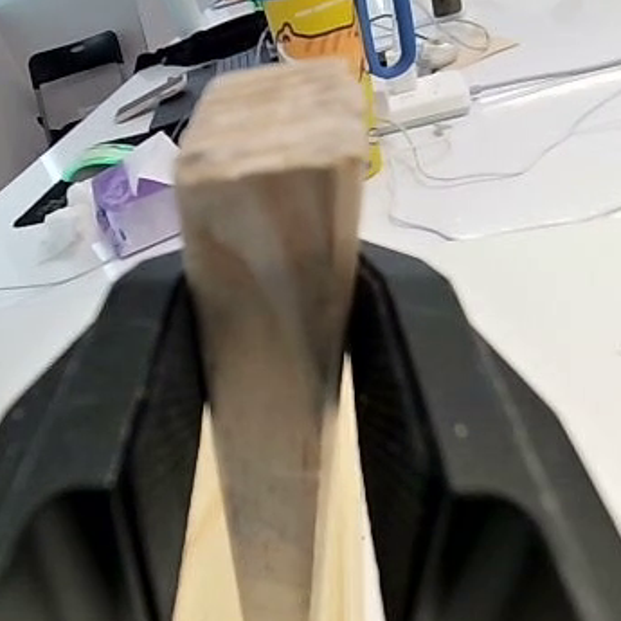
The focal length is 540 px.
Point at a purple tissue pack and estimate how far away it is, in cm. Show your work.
Pixel: (135, 206)
Edge pixels: (124, 159), (164, 240)
Size in pixels = √((164 - 124)² + (240 - 159)²) = 90 px
Physical size ≈ 9.0 cm
Distance = focal length × physical size / size in pixels = 540 × 9.0 / 90 = 54.0 cm
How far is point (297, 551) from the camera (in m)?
0.106
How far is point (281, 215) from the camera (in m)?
0.072
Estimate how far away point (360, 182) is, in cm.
7.2
